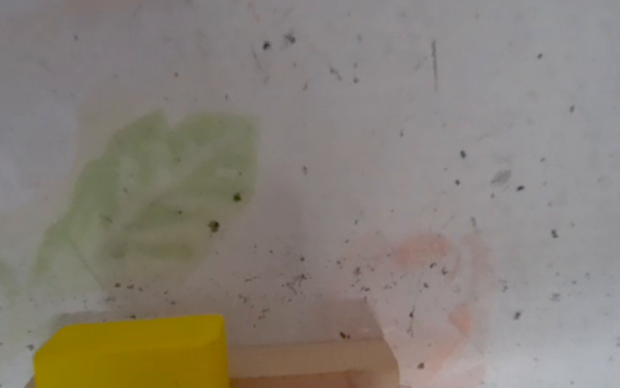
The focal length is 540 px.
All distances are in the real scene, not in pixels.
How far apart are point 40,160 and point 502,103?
0.319 ft

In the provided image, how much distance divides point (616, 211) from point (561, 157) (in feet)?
0.063

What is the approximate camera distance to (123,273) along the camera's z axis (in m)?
0.117

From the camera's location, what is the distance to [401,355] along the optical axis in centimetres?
12.4

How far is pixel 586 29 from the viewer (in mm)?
120

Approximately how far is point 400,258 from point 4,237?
84 millimetres

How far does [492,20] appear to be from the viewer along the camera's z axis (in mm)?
118

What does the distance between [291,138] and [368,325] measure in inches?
1.70

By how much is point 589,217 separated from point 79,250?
11.5 centimetres

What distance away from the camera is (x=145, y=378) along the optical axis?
9.1 cm

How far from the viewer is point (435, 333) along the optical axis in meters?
0.124

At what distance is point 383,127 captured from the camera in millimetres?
118

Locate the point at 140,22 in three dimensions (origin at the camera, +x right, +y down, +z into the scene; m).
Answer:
(-0.032, -0.030, 0.113)

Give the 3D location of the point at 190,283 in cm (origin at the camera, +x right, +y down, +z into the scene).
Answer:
(-2.6, 1.9, 11.8)

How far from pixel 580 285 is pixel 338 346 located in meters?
0.061

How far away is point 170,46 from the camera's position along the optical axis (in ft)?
0.372

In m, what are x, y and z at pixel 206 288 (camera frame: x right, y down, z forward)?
(-0.023, 0.020, 0.119)

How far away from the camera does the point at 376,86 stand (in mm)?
117
